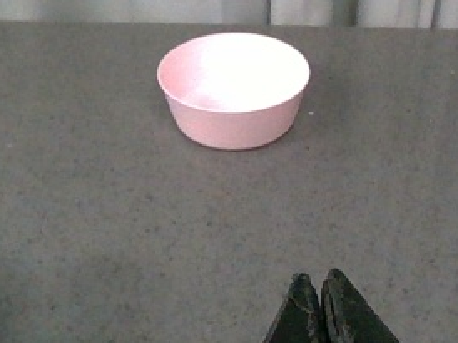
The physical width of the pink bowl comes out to 11 cm.
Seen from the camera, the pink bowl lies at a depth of 58 cm.
